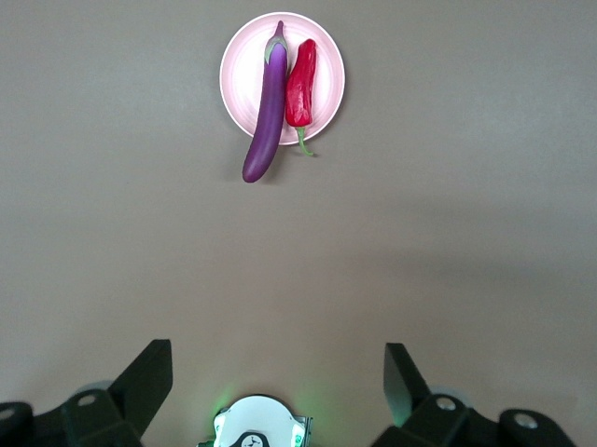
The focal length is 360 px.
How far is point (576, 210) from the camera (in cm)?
61.6
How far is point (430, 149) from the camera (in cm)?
60.5
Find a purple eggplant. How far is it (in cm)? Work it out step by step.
Pixel: (265, 112)
Edge pixels: (256, 181), (282, 45)
Size in pixels = √((282 - 256)² + (181 - 45)²) = 138 px
Physical size ≈ 20.9 cm
Distance = focal length · physical size / size in pixels = 360 · 20.9 / 138 = 54.5 cm
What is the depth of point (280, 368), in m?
0.721
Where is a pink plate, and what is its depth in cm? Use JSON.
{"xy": [241, 74], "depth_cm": 58.2}
